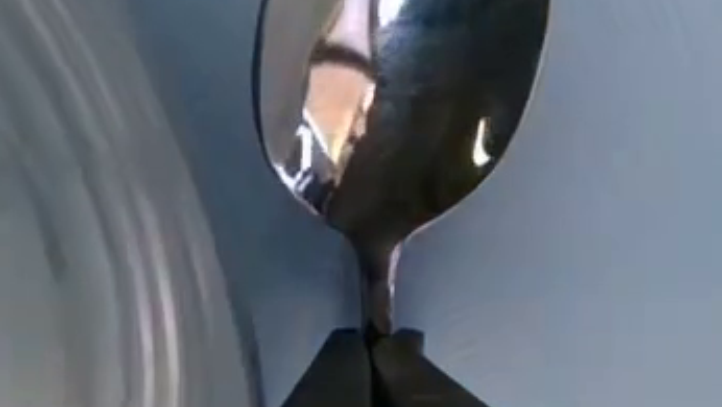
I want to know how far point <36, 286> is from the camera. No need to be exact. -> about 11 cm
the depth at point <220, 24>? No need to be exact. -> about 10 cm
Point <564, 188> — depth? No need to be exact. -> about 10 cm
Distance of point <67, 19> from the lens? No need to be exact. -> about 10 cm
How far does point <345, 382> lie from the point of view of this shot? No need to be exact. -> about 8 cm
